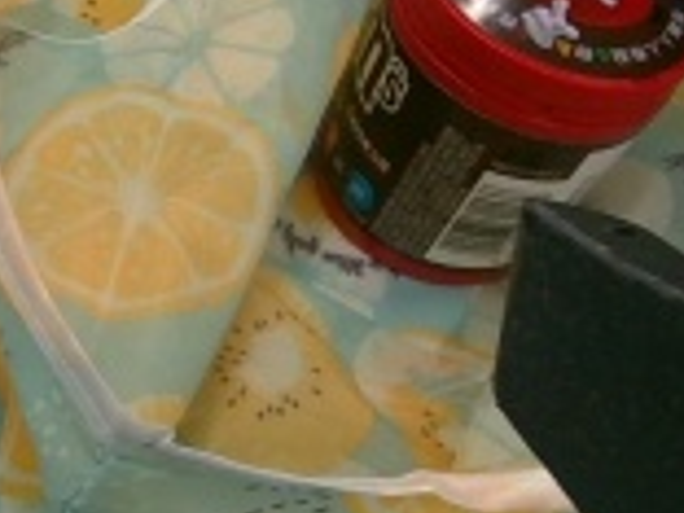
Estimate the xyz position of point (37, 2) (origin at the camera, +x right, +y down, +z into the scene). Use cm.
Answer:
(-6.5, -5.5, 19.7)

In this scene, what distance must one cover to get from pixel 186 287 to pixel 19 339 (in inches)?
1.21

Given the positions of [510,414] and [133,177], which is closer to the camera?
[510,414]

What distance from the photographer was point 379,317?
23.4 cm

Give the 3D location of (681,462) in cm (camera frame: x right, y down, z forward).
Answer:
(2.8, 1.8, 8.9)

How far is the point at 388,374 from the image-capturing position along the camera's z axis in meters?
0.21

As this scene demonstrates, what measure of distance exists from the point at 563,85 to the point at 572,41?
10mm

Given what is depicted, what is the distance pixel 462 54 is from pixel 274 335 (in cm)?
6.7

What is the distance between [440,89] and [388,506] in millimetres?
91

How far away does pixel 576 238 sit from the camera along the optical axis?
4.12 inches

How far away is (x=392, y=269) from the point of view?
9.72 inches

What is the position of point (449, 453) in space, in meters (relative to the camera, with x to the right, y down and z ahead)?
(0.021, 0.041, 0.203)

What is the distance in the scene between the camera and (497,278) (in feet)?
0.82

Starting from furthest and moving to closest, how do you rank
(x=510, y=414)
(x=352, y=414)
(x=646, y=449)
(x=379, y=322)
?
(x=379, y=322)
(x=352, y=414)
(x=510, y=414)
(x=646, y=449)

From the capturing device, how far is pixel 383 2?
0.21 metres

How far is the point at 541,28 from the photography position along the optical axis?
0.20m

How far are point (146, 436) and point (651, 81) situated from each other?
0.399 ft

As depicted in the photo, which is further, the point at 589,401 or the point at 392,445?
the point at 392,445

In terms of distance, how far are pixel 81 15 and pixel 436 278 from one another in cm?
10.7

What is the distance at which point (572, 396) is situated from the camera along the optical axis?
104 millimetres

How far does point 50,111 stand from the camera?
17.7cm

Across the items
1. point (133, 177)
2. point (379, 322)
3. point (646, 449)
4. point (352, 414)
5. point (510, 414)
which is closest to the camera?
point (646, 449)

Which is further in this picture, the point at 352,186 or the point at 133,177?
the point at 352,186
